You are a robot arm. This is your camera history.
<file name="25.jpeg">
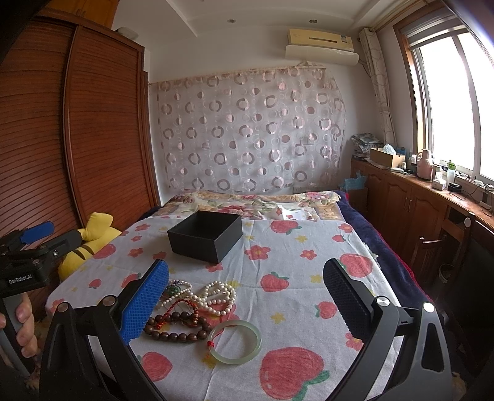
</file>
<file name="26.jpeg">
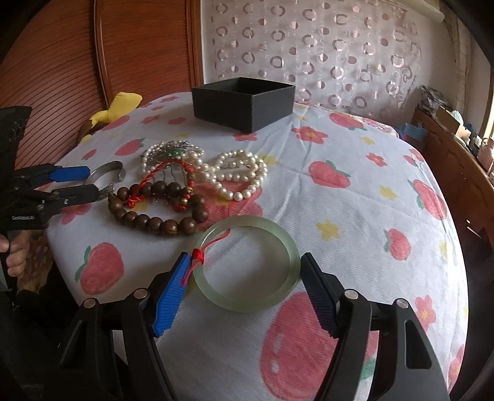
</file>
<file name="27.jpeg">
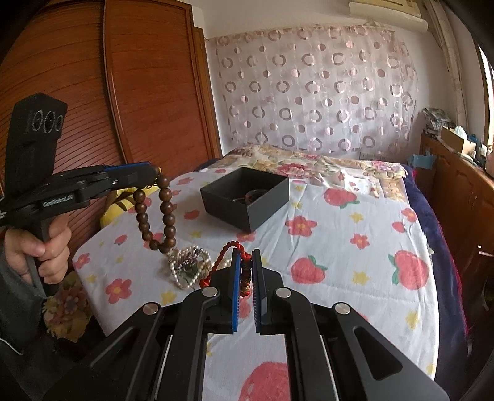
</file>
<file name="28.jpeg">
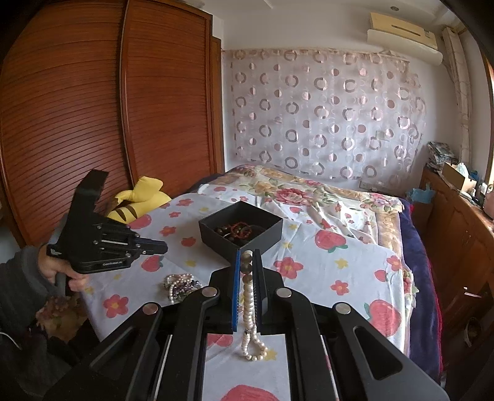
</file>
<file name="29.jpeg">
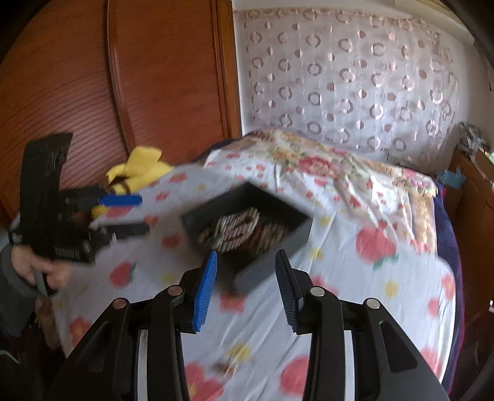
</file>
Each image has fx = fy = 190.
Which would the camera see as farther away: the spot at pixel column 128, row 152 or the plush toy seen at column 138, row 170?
The spot at pixel column 128, row 152
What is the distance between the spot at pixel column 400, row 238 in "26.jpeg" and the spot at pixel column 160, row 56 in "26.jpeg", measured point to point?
About 50.9 in
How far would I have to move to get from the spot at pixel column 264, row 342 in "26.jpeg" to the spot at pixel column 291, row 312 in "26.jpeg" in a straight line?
About 1.0 in
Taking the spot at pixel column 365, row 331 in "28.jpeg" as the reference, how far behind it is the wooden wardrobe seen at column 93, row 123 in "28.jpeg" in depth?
About 22.2 in
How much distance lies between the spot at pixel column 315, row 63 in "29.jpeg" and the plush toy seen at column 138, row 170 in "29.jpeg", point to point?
About 71.2 in
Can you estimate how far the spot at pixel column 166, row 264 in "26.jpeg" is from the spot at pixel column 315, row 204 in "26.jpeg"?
About 5.2 in
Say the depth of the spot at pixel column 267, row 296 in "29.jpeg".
About 8.2 in
